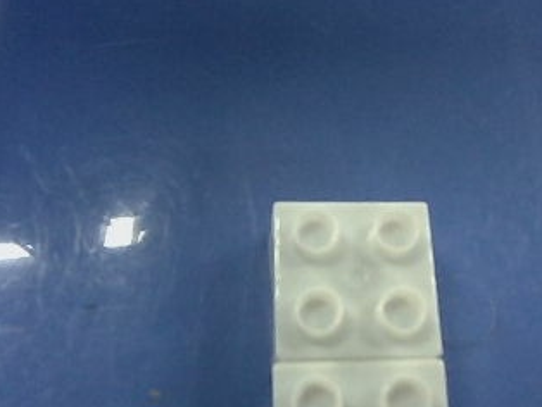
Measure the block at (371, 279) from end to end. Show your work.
Real span ≈ 3.1 cm
Endpoints: (275, 281), (434, 278)
Apparent span = √((434 - 275)² + (281 - 278)²) = 159 px
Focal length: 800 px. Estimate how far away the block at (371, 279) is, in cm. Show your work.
Depth = focal length · real span / apparent span = 800 · 3.1 / 159 = 15.6 cm
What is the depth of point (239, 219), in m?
0.182
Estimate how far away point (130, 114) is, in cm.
19.0
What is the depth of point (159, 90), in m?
0.194
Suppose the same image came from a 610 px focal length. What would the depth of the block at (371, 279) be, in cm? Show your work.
Depth = focal length · real span / apparent span = 610 · 3.1 / 159 = 11.9 cm
